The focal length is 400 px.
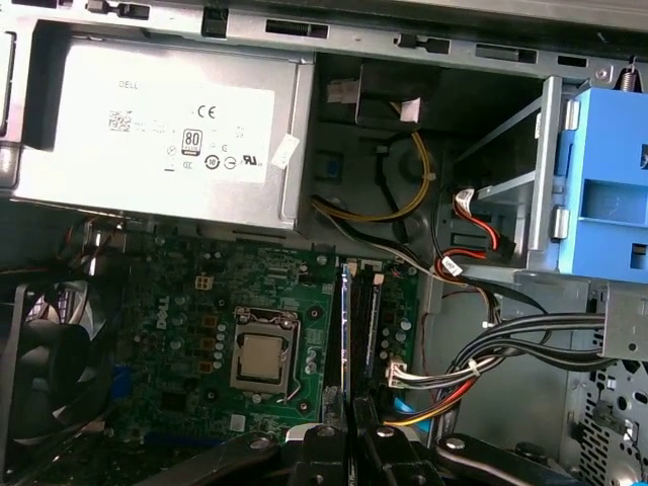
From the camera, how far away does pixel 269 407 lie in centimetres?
32.1

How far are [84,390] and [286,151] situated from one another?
0.660 feet

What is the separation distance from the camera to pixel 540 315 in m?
0.25

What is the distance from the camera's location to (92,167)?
0.18 m

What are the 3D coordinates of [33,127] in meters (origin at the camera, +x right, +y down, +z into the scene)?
(-0.130, -0.055, 0.178)

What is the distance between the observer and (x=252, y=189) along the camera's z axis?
0.597ft

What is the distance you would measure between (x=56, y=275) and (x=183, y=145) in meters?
0.11

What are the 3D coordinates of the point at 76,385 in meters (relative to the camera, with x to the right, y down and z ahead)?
(-0.149, 0.083, 0.240)

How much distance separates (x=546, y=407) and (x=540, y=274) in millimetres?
228

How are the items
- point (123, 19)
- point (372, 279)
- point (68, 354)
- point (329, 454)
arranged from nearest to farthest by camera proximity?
point (329, 454)
point (123, 19)
point (68, 354)
point (372, 279)

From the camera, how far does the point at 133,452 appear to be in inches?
11.47

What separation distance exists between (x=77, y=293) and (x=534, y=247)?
0.807ft

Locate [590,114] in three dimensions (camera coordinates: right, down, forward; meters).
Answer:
(0.115, -0.057, 0.171)

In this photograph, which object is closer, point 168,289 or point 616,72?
point 616,72

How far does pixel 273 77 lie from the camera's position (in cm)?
18.2

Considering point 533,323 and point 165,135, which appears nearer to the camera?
point 165,135

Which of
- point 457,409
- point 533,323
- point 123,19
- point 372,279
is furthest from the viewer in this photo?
point 372,279

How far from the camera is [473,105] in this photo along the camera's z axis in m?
0.24

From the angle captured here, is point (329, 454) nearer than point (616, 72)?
Yes

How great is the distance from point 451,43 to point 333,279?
0.636ft

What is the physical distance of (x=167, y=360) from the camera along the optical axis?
0.32m

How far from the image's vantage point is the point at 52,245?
230 mm

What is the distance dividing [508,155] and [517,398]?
0.23 metres
